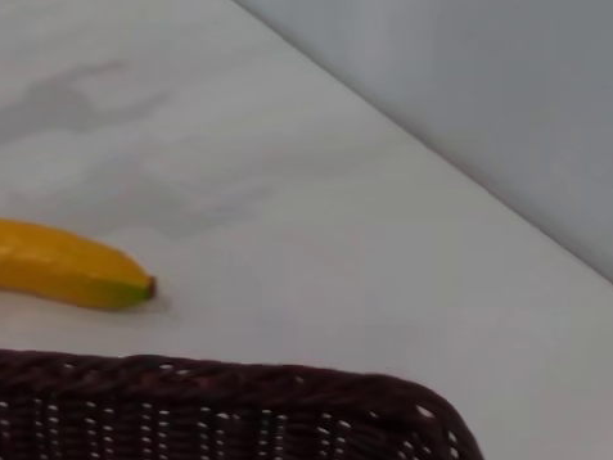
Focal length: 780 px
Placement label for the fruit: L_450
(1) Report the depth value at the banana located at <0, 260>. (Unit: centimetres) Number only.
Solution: 46.6
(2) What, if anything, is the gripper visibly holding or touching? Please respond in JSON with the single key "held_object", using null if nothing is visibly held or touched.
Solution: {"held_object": null}
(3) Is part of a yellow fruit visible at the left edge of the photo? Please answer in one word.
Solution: Yes
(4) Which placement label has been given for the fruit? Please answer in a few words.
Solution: L_450
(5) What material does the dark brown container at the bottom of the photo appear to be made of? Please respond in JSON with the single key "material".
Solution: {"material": "woven wicker or rattan-like strands"}
